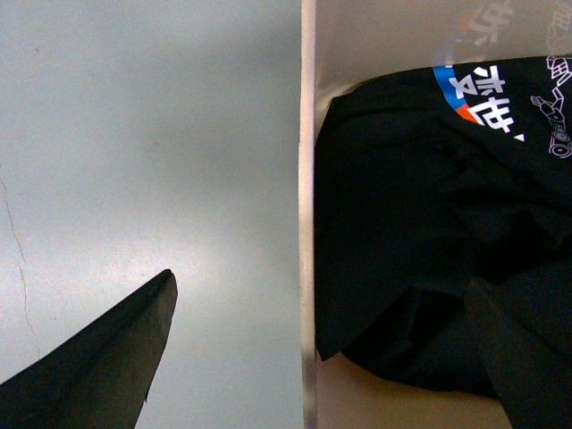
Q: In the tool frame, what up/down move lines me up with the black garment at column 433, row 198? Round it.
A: Down by 0.05 m.
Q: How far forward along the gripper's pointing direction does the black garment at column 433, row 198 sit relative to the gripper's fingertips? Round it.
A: 0.16 m.
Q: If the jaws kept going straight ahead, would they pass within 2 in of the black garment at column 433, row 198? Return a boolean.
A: False
